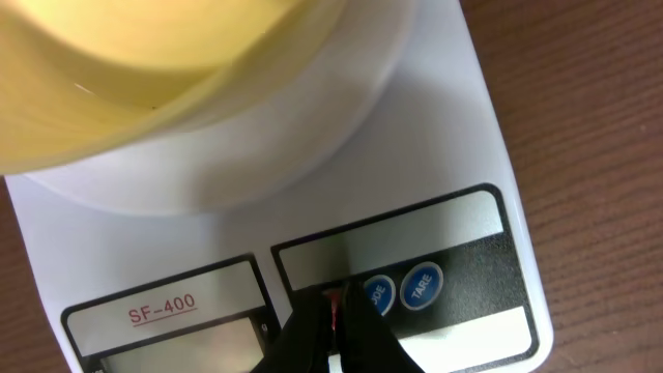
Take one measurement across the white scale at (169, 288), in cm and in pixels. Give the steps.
Real size ≈ 15.0 cm
Edge pixels: (43, 301), (510, 166)
Apparent size = √((510 - 43)² + (301 - 166)²) = 486 px
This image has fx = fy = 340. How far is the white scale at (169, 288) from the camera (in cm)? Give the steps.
Distance from the camera = focal length · real size / apparent size = 340 · 15.0 / 486 = 10.5 cm
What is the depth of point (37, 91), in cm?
7.6
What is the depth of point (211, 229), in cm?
10.0
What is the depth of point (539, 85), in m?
0.113
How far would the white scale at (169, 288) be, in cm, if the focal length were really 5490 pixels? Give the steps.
Distance from the camera = focal length · real size / apparent size = 5490 · 15.0 / 486 = 169.4 cm
